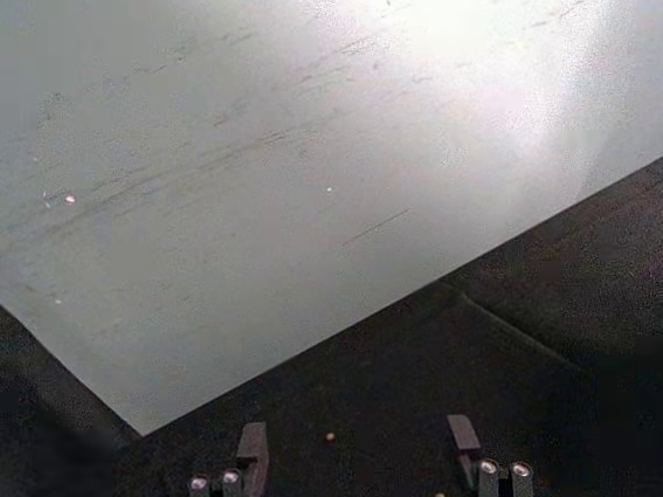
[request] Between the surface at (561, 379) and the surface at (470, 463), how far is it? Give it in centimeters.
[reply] 17.5 centimeters.
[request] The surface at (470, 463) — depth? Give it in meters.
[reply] 0.160 meters.
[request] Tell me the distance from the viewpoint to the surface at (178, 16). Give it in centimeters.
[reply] 58.1 centimeters.
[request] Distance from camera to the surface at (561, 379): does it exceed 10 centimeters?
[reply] Yes.
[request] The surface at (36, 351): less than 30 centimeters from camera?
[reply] No.
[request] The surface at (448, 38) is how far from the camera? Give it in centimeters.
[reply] 69.4 centimeters.
